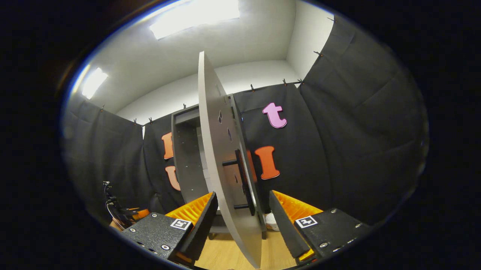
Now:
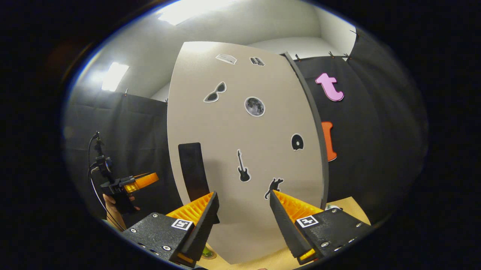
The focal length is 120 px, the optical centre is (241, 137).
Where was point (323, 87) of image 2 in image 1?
[268, 116]
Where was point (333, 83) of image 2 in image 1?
[278, 111]
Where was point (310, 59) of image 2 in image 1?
[263, 89]
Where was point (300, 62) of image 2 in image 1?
[253, 92]
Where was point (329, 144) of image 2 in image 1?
[271, 164]
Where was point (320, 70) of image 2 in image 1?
[269, 99]
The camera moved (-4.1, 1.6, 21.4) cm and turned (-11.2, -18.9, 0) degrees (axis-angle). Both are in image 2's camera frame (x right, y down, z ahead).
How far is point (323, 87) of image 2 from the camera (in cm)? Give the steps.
Match in image 1: (268, 116)
Lens distortion: too large to triangulate
Estimated depth ≈ 70.1 cm
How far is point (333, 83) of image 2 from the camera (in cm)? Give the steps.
Match in image 1: (278, 111)
Lens distortion: too large to triangulate
Estimated depth ≈ 65.4 cm
